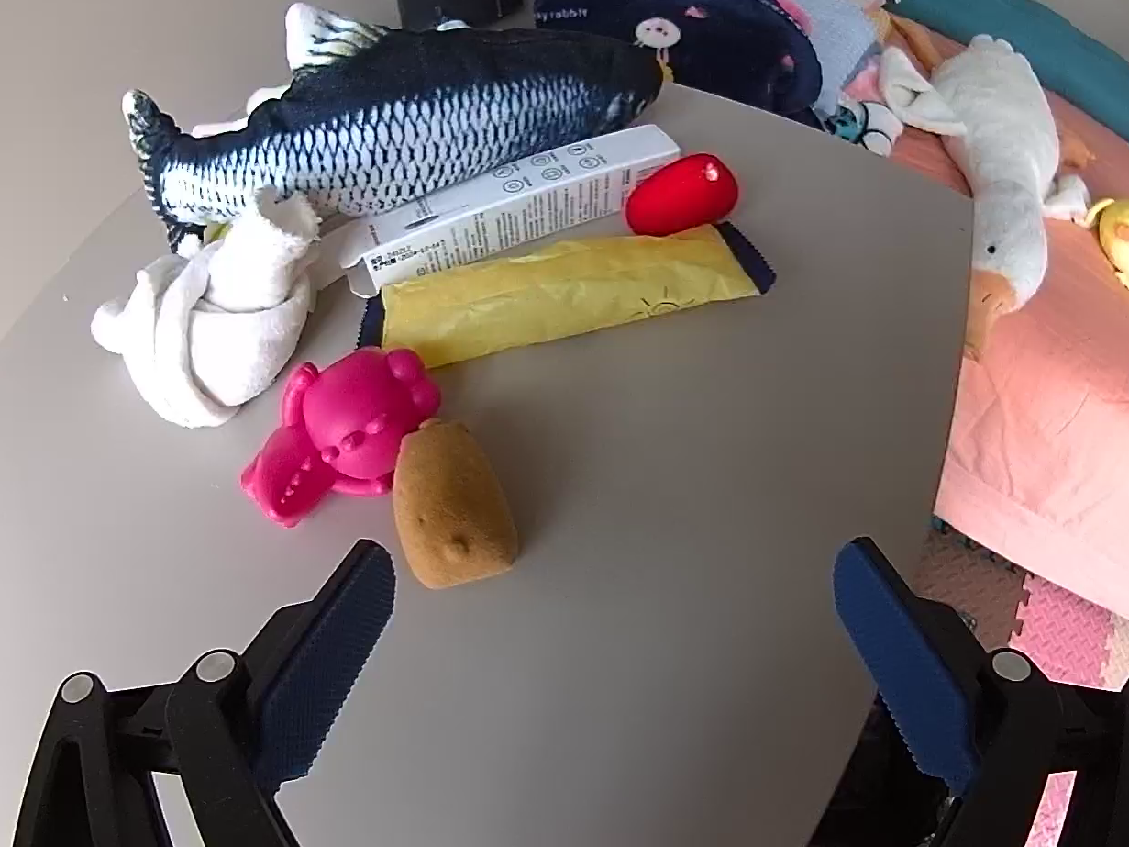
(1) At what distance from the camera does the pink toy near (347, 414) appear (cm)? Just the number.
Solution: 14.4
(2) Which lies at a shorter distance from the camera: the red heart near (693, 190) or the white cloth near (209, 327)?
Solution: white cloth
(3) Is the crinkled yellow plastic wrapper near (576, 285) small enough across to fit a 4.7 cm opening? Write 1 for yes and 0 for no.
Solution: 1
